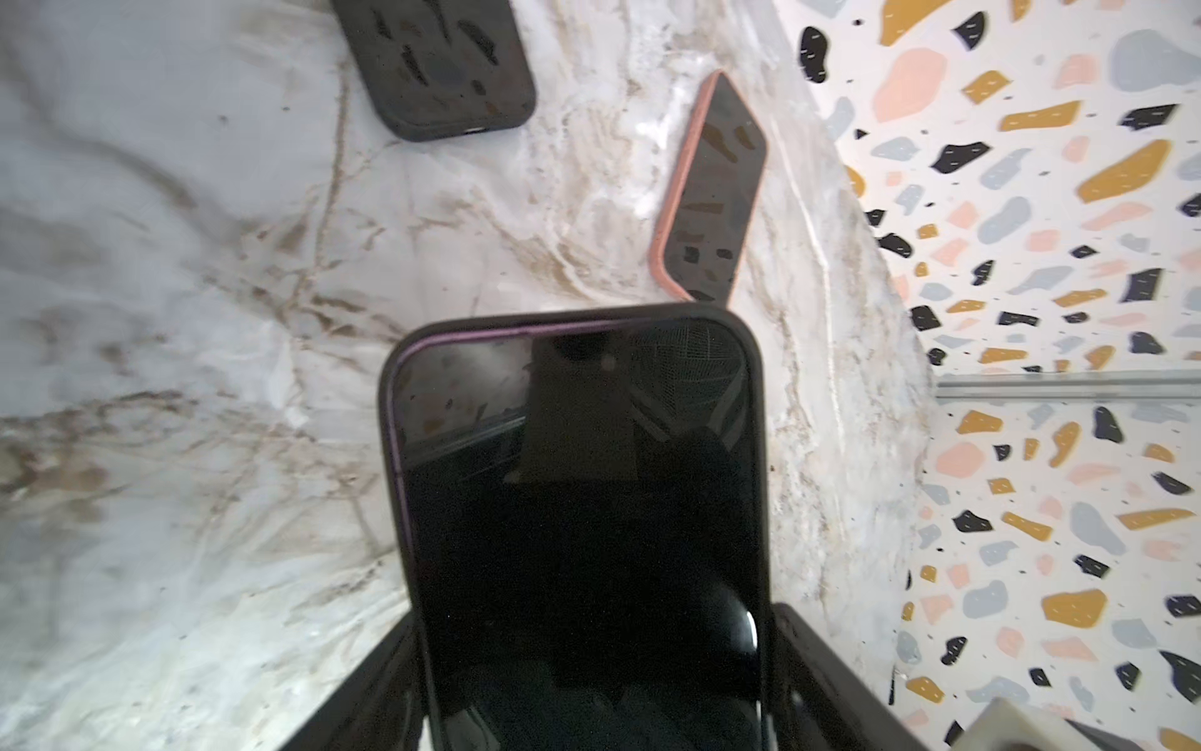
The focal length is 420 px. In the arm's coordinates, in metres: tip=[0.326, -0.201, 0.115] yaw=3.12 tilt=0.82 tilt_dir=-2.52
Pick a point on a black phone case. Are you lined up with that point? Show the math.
Black phone case: at (373, 40)
Where the gripper would land if lowered straight down: (588, 640)
Error right in the image ≈ -0.019 m
Error up in the image ≈ 0.172 m
Image right, in the arm's axes = (cos(yaw), sin(yaw)) = (cos(3.12), sin(3.12)) = (-1.000, 0.022)
Image up, in the arm's axes = (-sin(yaw), cos(yaw)) = (-0.022, -1.000)
Move = error right * image right + error up * image up = -0.019 * (-1.000, 0.022) + 0.172 * (-0.022, -1.000) = (0.015, -0.172) m
New position = tip + move = (0.326, -0.201) + (0.015, -0.172) = (0.341, -0.373) m
Distance to move = sqrt(0.015^2 + (-0.172)^2) = 0.173 m
Lined up (within 0.02 m)? 0.173 >= 0.02, so no
